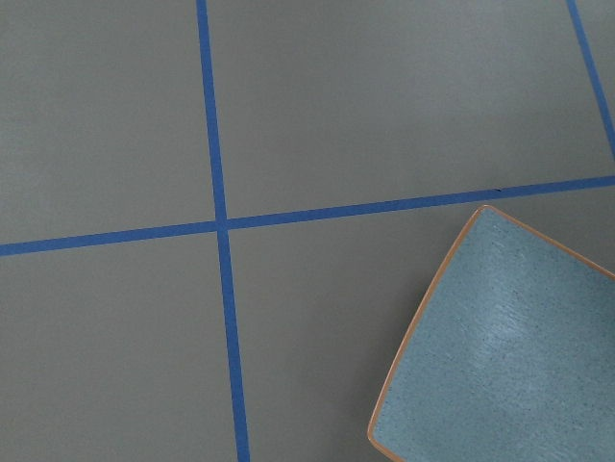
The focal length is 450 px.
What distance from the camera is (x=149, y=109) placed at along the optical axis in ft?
1.409

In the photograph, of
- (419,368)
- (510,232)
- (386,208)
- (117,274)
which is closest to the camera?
(419,368)

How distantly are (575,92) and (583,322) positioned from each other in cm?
25.1

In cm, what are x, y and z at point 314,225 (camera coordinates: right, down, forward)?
(0.7, -0.7, 41.5)

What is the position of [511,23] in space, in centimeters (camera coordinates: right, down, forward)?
(22.1, -22.6, 48.1)

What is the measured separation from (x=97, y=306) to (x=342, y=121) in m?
0.282

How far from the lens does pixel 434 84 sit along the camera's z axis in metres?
0.458

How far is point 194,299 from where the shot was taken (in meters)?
0.393

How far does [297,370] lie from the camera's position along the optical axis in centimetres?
38.5

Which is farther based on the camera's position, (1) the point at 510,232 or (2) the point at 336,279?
(2) the point at 336,279

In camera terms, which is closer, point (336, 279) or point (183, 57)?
point (336, 279)

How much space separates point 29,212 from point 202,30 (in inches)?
9.50

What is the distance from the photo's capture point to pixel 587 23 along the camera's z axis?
488 mm

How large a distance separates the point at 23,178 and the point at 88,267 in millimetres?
105

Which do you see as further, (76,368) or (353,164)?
(353,164)

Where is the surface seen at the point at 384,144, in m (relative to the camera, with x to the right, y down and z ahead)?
(0.076, -0.087, 0.438)

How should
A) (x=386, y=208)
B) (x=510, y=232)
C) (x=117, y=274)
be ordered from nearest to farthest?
(x=510, y=232)
(x=117, y=274)
(x=386, y=208)

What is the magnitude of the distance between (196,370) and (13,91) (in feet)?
1.036

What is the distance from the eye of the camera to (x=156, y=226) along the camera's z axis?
1.327 ft

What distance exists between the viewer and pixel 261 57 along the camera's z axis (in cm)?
45.1

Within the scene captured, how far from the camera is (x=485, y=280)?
360 mm

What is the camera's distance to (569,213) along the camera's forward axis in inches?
17.17

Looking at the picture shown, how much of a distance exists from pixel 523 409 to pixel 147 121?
41.1cm
